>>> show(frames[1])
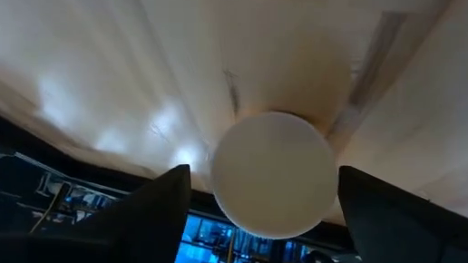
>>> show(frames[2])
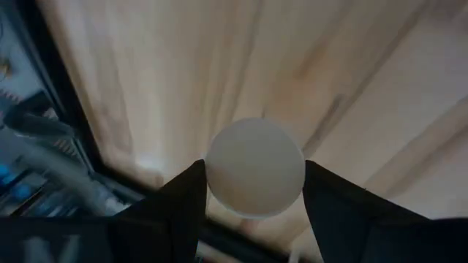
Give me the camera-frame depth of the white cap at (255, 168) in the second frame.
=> approx. 10.2 cm
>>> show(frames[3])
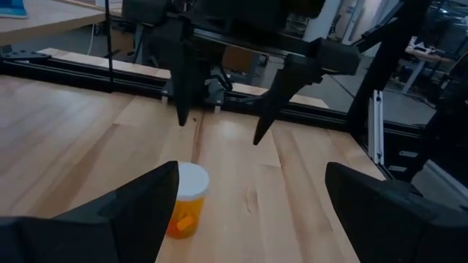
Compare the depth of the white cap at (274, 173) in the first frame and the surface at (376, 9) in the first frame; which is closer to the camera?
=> the surface at (376, 9) in the first frame
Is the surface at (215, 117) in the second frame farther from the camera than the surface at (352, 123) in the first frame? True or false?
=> true
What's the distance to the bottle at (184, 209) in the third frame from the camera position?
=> approx. 21.5 cm
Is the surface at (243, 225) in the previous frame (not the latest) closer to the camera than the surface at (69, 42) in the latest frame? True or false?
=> true
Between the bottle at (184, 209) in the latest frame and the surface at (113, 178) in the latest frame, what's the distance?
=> approx. 12.5 cm
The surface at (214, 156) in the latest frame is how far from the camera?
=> approx. 36.4 cm
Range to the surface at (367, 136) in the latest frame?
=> approx. 48.3 cm
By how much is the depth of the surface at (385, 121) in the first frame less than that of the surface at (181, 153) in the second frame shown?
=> 15.9 cm
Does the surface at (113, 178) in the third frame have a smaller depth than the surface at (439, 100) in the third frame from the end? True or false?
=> false
